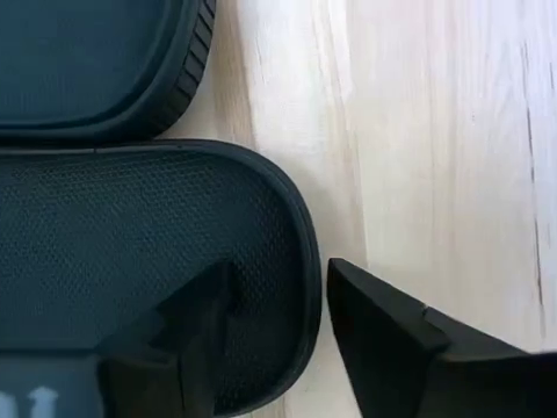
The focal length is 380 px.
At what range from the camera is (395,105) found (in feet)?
0.350

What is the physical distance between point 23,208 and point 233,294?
0.212ft

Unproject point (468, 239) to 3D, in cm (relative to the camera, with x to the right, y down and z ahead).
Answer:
(5.0, 0.8, 10.4)

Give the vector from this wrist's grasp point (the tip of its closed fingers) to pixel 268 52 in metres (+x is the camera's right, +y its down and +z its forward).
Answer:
(-0.003, -0.066, 0.001)

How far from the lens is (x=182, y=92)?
9.1cm

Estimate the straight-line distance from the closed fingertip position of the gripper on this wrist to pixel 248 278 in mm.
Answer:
15

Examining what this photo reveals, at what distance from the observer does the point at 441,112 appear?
0.105 m

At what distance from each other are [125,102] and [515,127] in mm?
100

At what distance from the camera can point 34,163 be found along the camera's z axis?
9.9 centimetres

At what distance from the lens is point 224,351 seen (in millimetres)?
93

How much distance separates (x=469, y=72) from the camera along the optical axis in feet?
0.345

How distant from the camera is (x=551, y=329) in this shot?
0.101 meters

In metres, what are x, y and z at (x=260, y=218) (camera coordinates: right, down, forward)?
(-0.005, 0.003, 0.097)

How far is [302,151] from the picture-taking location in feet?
0.357

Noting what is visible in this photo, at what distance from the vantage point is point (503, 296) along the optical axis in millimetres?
103

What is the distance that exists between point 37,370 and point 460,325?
0.216 feet

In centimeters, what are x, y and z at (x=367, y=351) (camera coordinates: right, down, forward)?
(1.8, 3.0, 8.0)

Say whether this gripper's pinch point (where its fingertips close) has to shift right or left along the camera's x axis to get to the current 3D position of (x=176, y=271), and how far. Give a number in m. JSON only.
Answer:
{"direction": "left", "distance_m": 0.027}

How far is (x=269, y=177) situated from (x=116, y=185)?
1.64 inches

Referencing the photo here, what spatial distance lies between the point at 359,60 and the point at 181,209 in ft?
0.212

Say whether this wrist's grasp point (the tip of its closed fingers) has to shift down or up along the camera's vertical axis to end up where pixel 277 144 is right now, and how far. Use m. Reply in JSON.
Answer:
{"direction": "up", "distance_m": 0.039}

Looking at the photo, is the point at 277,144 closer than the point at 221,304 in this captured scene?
No

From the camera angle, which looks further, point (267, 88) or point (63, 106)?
point (267, 88)
